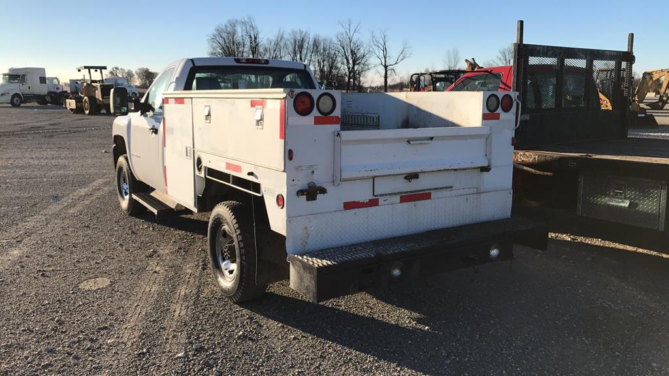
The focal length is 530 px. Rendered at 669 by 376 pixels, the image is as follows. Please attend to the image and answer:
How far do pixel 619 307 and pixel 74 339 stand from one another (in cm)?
425

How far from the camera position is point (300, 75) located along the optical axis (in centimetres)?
654

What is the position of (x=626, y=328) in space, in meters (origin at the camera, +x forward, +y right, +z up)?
(3.96, 2.19, -1.05)

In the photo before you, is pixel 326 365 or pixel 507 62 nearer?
pixel 326 365

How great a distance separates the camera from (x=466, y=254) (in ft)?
12.8

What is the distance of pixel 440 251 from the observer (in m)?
3.77

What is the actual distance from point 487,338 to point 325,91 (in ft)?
6.89

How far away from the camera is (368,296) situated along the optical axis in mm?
4602

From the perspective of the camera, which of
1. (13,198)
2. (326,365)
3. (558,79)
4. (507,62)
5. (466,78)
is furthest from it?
(507,62)

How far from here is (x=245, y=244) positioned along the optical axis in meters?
4.01

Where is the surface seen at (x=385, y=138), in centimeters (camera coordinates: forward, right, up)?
(377, 36, 35)

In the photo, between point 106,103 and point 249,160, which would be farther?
point 106,103

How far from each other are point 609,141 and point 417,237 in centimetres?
485

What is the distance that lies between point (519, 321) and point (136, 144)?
16.3 feet

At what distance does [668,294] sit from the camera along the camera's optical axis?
15.2 ft

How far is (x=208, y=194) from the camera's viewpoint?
4.79 m

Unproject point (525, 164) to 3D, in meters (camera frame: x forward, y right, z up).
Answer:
(5.82, 2.10, 0.26)

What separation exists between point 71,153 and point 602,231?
45.5 ft

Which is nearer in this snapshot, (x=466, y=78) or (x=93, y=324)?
(x=93, y=324)

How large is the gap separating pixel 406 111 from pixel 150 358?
3.24 meters

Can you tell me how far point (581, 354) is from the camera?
3.58m

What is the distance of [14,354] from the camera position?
361 centimetres

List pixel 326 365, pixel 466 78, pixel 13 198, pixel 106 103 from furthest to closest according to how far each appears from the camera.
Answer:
pixel 106 103
pixel 466 78
pixel 13 198
pixel 326 365
